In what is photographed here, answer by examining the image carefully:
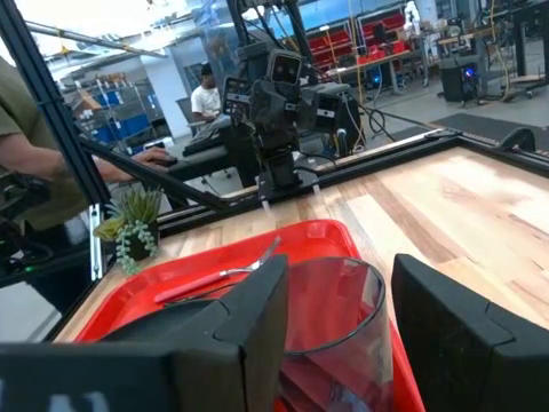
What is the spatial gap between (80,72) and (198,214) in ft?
13.723

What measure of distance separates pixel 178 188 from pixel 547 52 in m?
4.823

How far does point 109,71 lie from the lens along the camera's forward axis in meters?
4.316

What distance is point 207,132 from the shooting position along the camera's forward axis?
4.390ft

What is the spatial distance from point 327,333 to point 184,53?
4744 mm

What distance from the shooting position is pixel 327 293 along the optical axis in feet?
0.783

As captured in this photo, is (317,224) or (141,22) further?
(141,22)

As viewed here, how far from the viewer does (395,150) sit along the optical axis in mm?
806

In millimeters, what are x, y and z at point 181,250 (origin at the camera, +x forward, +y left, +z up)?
(697, 169, -81)

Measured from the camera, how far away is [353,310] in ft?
0.764

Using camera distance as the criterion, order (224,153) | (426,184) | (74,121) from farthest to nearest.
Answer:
1. (224,153)
2. (74,121)
3. (426,184)

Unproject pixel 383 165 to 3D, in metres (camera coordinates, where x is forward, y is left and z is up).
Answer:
(0.756, -0.230, 0.085)

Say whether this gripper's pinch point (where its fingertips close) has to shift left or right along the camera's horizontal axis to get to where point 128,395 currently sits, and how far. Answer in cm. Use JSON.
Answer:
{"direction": "left", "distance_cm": 3.5}

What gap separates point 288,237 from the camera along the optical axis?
57.4 centimetres

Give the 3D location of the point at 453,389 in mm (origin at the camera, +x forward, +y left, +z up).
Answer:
(67, -34, -35)

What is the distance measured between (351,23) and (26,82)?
14.137 feet

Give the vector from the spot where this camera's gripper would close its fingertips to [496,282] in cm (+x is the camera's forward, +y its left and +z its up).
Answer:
(23.5, -19.9, -5.6)

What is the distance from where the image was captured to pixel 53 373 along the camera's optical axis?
36 millimetres

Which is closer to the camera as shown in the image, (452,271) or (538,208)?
(452,271)

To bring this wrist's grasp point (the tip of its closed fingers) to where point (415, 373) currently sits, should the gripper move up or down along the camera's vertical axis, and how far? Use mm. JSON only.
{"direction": "down", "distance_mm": 21}

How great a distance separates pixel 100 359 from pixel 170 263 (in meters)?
0.577

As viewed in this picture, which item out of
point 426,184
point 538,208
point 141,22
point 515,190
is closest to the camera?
point 538,208

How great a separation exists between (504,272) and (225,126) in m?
0.994

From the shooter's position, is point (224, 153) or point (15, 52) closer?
point (15, 52)

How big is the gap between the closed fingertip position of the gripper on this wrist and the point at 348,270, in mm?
132

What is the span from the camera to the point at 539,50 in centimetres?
418.9

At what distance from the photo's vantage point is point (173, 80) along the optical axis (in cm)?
451.3
